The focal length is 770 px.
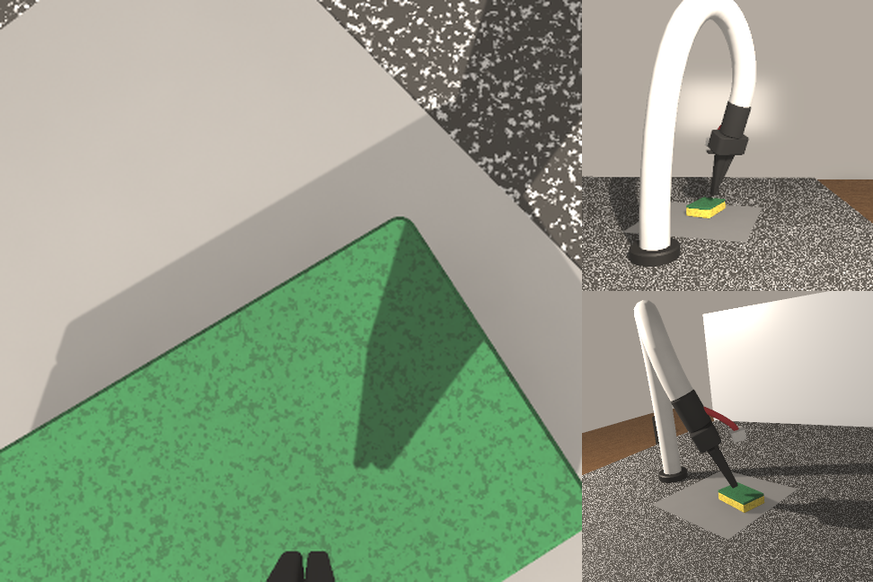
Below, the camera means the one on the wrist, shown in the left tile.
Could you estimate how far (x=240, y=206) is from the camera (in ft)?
0.594

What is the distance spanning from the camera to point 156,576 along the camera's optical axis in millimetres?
139

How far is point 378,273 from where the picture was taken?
0.476 feet

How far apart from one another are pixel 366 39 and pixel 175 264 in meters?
0.071

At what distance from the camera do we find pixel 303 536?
0.136 metres

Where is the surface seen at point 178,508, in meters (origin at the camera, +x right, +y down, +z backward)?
(-0.020, 0.039, -0.141)

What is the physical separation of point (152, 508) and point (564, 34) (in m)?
0.141

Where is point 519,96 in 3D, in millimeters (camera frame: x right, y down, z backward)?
(54, -46, -177)

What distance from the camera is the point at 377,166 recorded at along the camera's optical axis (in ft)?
0.585

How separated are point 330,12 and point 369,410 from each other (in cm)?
10.4

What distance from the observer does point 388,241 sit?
0.479 feet

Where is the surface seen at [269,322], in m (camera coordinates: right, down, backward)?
(-0.004, 0.006, -0.146)

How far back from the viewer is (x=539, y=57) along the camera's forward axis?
0.179m

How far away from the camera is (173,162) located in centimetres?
18.6

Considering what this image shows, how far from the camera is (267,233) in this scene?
0.179 meters
